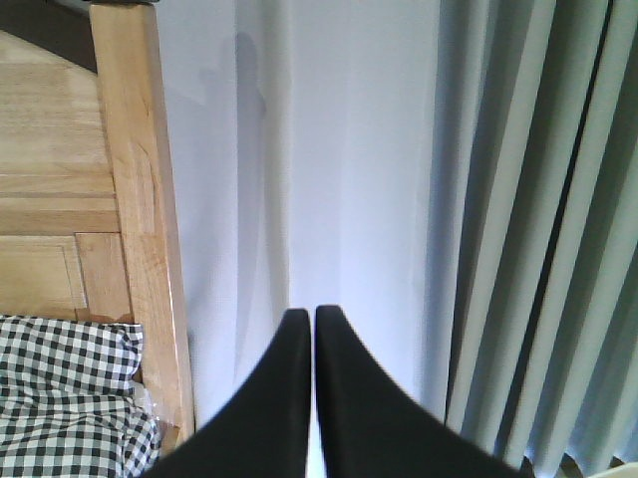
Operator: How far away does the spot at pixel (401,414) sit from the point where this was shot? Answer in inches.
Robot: 2.9 in
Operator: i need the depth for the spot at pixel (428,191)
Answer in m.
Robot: 0.780 m
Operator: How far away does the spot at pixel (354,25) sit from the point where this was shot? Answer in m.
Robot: 0.716 m
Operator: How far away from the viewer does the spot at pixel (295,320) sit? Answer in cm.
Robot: 11.2 cm
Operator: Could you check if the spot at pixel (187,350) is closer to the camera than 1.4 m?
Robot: yes
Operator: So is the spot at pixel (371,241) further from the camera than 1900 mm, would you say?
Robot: no
